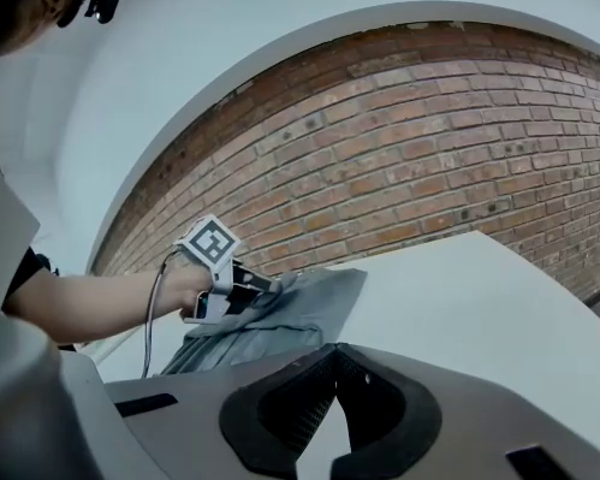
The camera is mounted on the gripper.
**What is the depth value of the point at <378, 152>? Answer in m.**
~0.482 metres

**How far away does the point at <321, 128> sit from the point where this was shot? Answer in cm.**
~51.8 centimetres

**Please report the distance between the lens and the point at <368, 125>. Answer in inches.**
~18.5 inches

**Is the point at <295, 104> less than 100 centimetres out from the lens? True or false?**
True

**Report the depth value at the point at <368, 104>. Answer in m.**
~0.452 metres

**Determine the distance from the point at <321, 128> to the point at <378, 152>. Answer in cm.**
~18.7 centimetres

